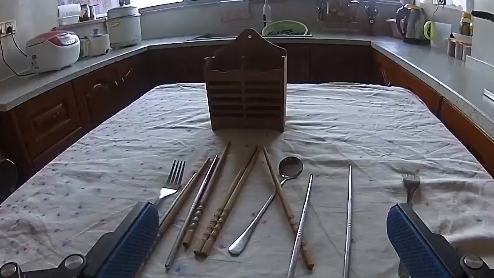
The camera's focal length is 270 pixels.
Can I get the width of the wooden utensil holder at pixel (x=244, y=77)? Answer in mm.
Approx. 150 millimeters.
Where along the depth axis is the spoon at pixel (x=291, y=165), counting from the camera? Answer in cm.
Approx. 38.6 centimeters.
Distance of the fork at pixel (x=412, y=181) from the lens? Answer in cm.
Approx. 33.0 centimeters.
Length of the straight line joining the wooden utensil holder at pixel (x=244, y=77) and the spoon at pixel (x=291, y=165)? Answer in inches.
Approx. 7.4 inches.
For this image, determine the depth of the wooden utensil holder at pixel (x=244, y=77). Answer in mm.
Approx. 483 millimeters.
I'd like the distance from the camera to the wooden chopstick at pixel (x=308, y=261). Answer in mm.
Approx. 237 millimeters.
